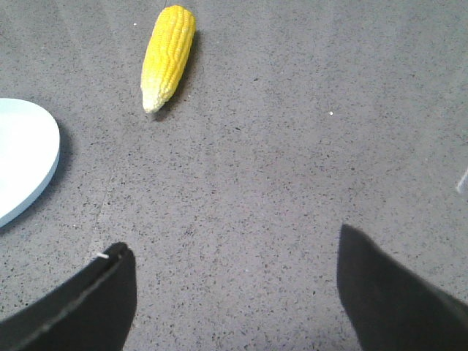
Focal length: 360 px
1. How much further along its pointing direction must the tool tip go to reach the level of the corn at column 170, row 44? Answer in a sentence.
Moving straight along its axis, the tool tip reaches the level of the corn at column 170, row 44 after 353 mm.
2. Looking through the gripper camera, what's the vertical distance between the gripper's aim line and the corn at column 170, row 44? Answer in a sentence.
Measured in the wrist cam image, the corn at column 170, row 44's vertical distance from the end effector's aim line is 57 mm up.
3. teleop check: sideways distance from claw to the corn at column 170, row 44? Answer in a sentence.
The TCP must translate sideways to align with the corn at column 170, row 44, by 79 mm to the left.
